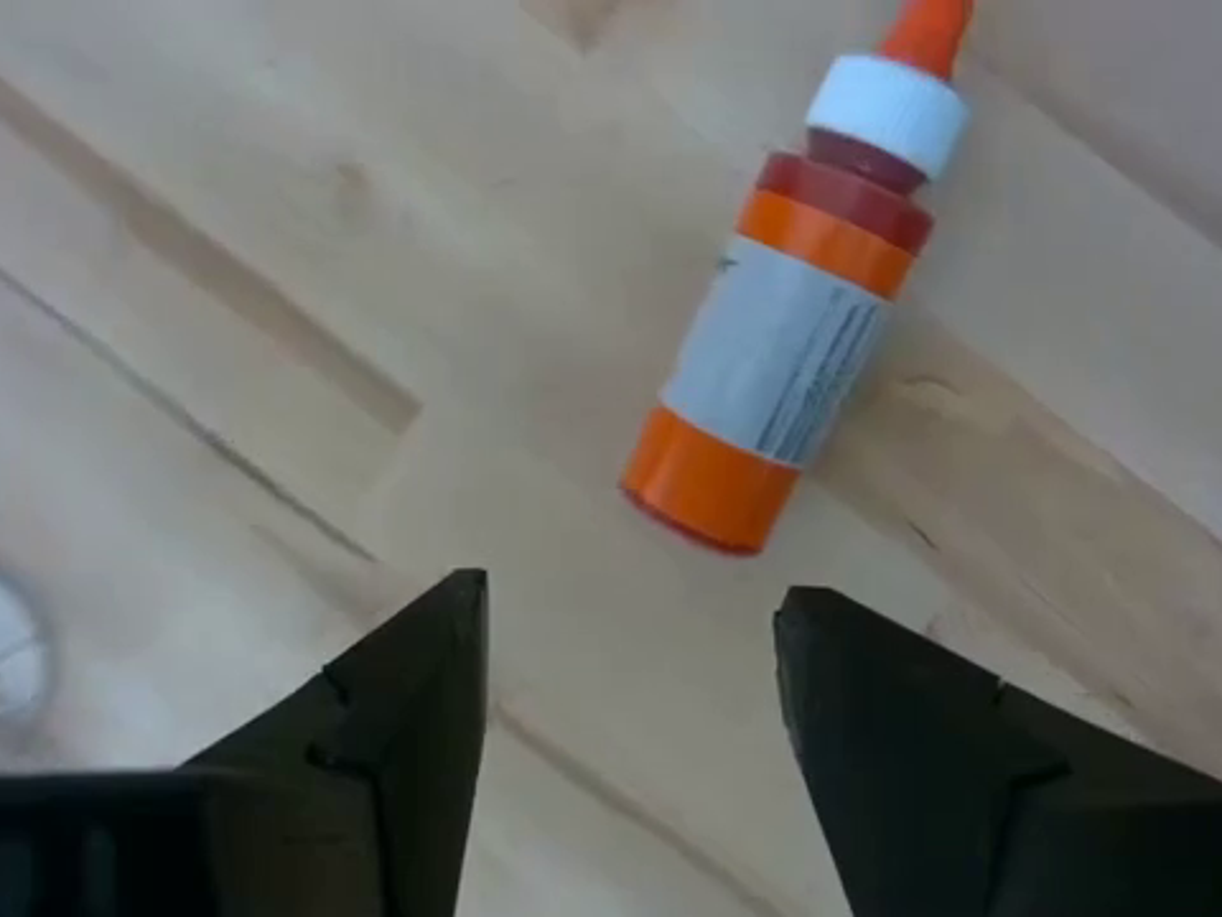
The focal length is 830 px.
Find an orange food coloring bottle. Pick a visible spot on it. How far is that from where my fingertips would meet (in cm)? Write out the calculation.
Where the fingertips would meet: at (643, 610), depth ≈ 11.0 cm
Orange food coloring bottle: at (790, 332), depth ≈ 15.5 cm
Ahead = object depth − fingertip depth = 15.5 − 11.0 = 4.5 cm
Right of the fingertips ≈ 3.2 cm
Down from the fingertips ≈ -4.4 cm
Straight-line distance = √(ahead² + right² + down²) = √(4.5² + 3.2² + (-4.4)²) = 7.1 cm
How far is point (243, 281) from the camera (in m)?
0.210
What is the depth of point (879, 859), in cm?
7.9
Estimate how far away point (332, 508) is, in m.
0.219
